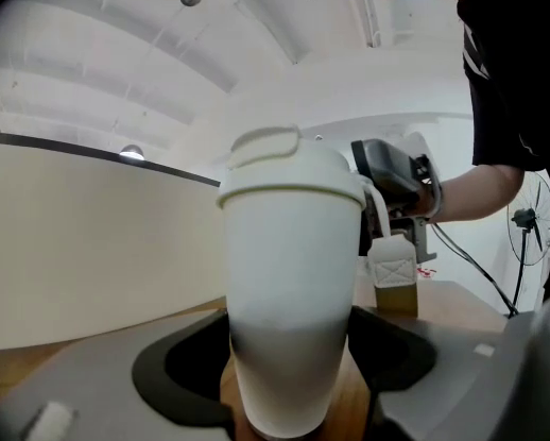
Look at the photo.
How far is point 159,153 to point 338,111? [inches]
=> 197.9
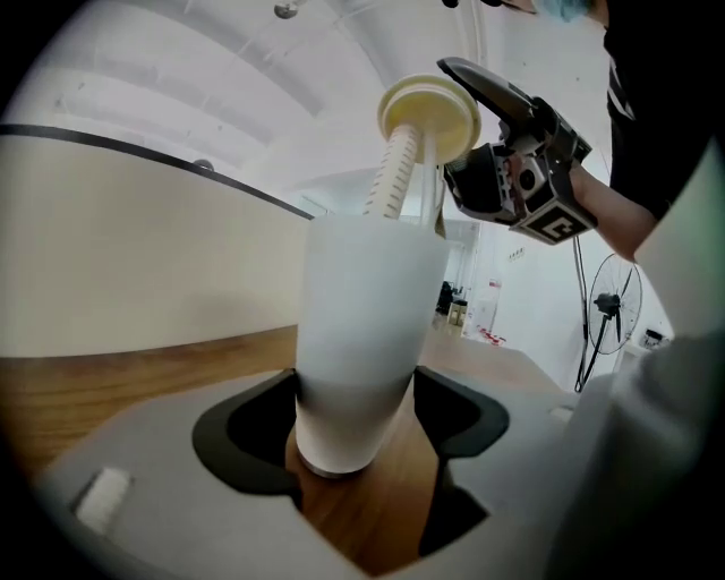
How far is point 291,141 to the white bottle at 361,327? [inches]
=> 164.0
